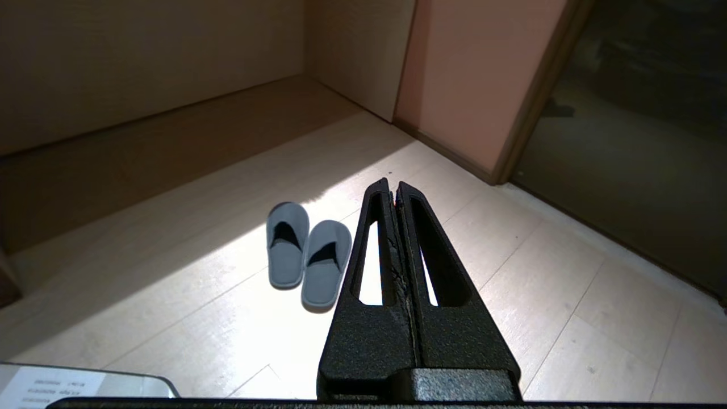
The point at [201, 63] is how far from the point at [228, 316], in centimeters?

94.3 cm

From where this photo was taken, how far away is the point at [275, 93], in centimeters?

148.7 cm

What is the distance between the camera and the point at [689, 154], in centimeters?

90.9 cm

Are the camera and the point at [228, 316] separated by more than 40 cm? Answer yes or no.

yes

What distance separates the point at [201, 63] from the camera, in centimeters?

129.2 cm

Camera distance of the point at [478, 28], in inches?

41.8 in

